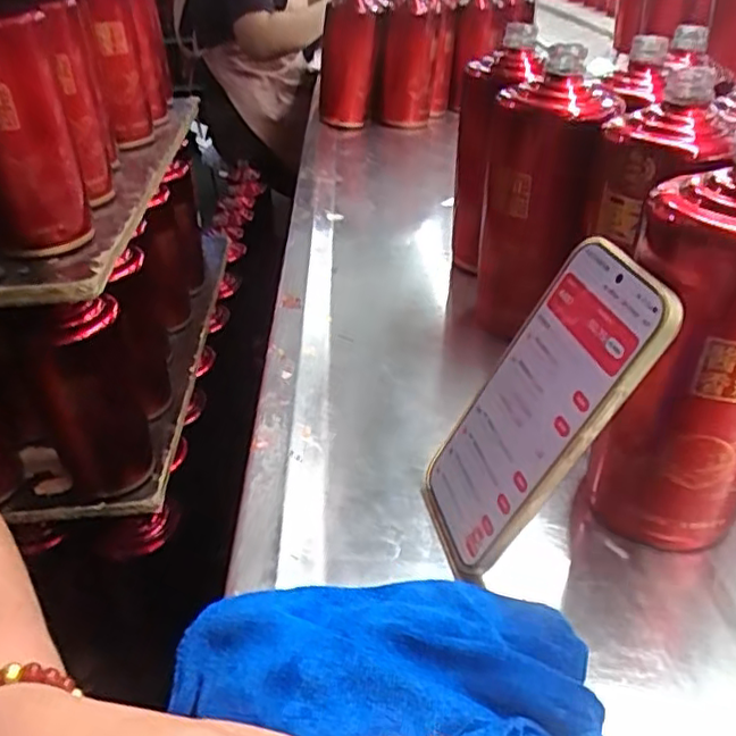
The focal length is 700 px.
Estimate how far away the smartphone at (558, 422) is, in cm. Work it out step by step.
Opposite edges: (652, 275), (444, 553)
Actual size across the line of sight: about 16.5 cm
Size in the image = sqrt((652 - 444)^2 + (553 - 275)^2) = 347 px
Depth = focal length * actual size / size in the image = 700 * 16.5 / 347 = 33.3 cm
